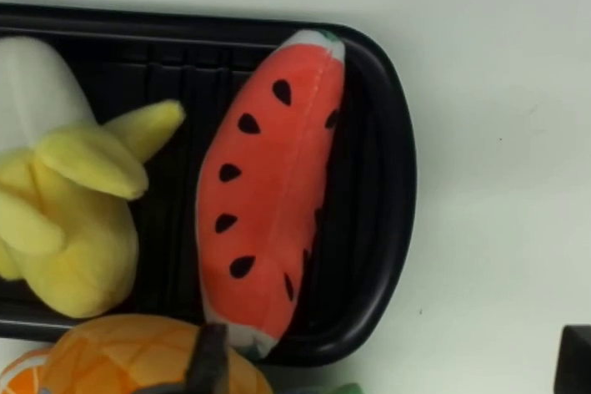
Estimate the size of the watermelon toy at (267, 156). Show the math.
Physical span ≈ 12.5 cm
Edge pixels: (229, 333), (295, 34)
Apparent span = sqrt((295 - 229)^2 + (333 - 34)^2) = 306 px
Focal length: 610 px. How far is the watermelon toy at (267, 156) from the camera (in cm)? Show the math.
Depth = focal length * physical span / apparent span = 610 * 12.5 / 306 = 24.9 cm
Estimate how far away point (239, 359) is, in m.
0.219
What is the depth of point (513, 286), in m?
0.293
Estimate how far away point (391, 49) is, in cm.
29.9
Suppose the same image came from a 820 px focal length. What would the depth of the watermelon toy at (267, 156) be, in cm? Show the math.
Depth = focal length * physical span / apparent span = 820 * 12.5 / 306 = 33.5 cm
